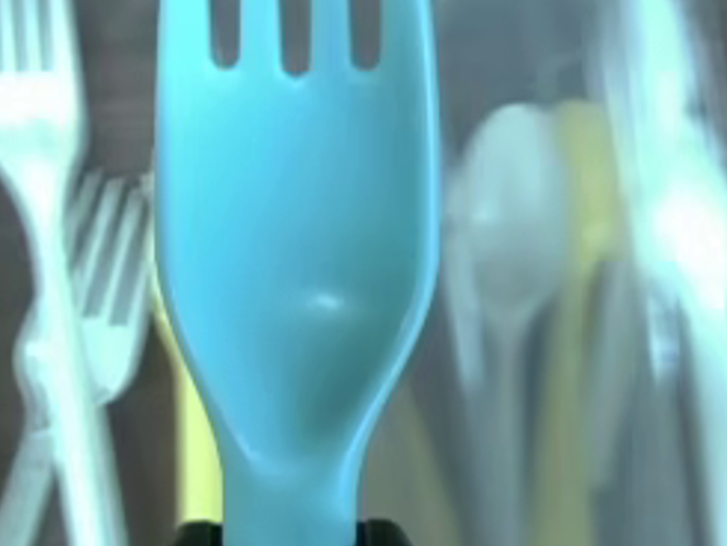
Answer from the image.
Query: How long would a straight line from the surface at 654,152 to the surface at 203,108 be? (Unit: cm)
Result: Roughly 25 centimeters.
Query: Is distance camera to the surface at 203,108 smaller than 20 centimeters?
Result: Yes.
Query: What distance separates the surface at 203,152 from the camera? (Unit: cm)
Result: Roughly 9 centimeters.
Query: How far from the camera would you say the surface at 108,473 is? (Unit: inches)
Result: Roughly 10 inches.
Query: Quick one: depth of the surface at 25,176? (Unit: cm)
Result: Roughly 24 centimeters.
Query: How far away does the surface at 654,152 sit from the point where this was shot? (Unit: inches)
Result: Roughly 13 inches.
